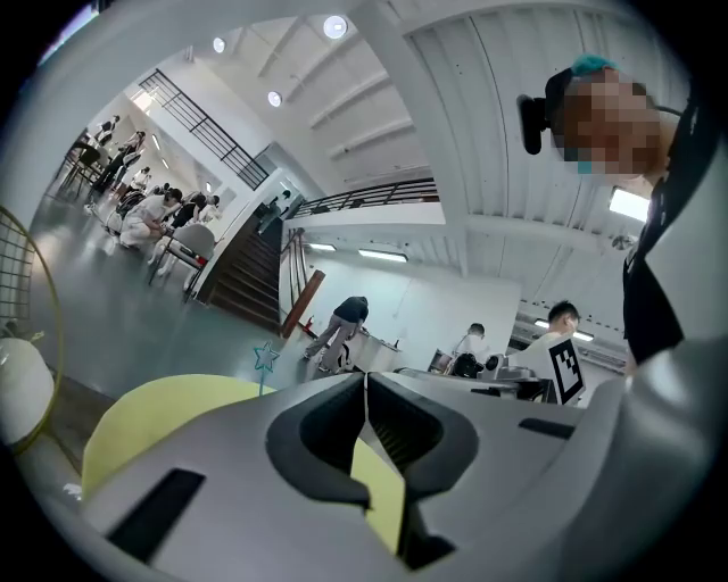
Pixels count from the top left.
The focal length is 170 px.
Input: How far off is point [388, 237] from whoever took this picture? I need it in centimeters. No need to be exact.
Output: 317 centimeters
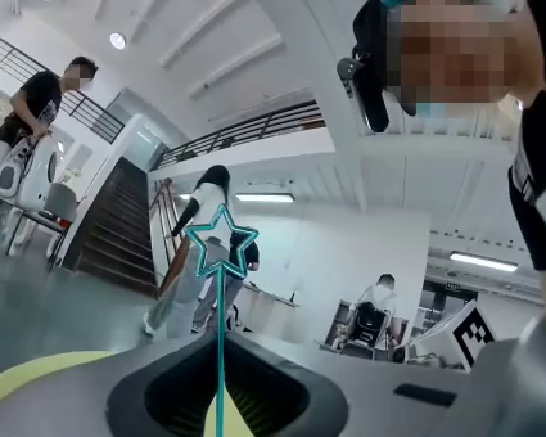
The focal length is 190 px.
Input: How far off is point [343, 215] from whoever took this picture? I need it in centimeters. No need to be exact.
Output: 303 centimeters
